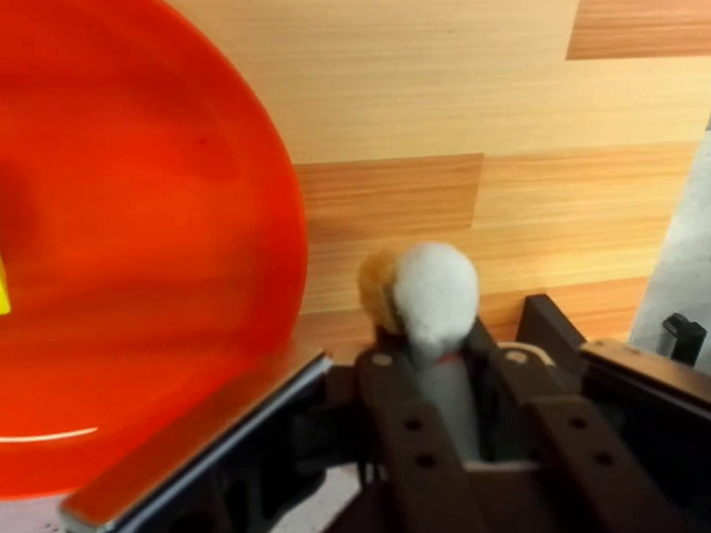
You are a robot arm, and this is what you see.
Prompt: what depth is the spot at (561, 243) at
[A] 6.7 inches
[B] 9.4 inches
[C] 4.7 inches
[D] 3.4 inches
Response: B

Prompt: Does the spot at (626, 135) fall at a range of less than 5 inches from the camera?
[A] No
[B] Yes
Response: A

Prompt: What is the depth value of the spot at (235, 366)?
[A] 8.7 inches
[B] 14.7 inches
Response: A

Prompt: Which one is deeper in the image, the spot at (276, 339) or the spot at (257, 36)?
[A] the spot at (276, 339)
[B] the spot at (257, 36)
Response: A

Prompt: From the camera, how far is the spot at (38, 455)?
[A] 17.6 inches
[B] 8.5 inches
[C] 4.1 inches
[D] 36.7 inches
Response: B

